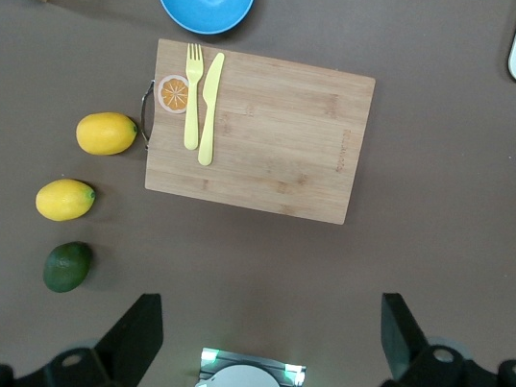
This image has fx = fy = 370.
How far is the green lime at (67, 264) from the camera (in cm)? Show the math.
True size ≈ 7.7 cm
Endpoints: (67, 243), (67, 291)
Size in the image = 291 - 243 = 48 px
Distance = focal length × true size / size in the image = 370 × 7.7 / 48 = 59.4 cm
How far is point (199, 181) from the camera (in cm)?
59.7
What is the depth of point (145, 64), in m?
0.572
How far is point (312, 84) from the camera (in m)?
0.561
